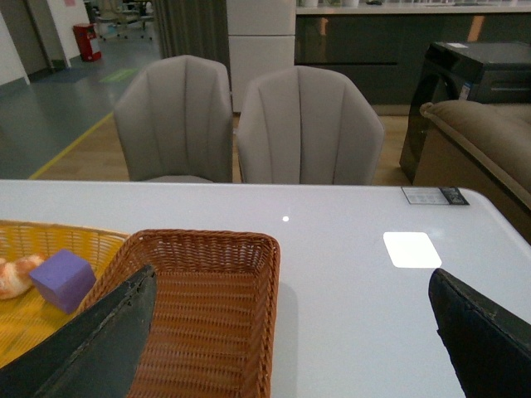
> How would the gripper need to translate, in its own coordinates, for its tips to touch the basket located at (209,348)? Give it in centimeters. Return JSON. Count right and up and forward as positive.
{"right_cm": -8.2, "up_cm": -31.0, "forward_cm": 20.0}
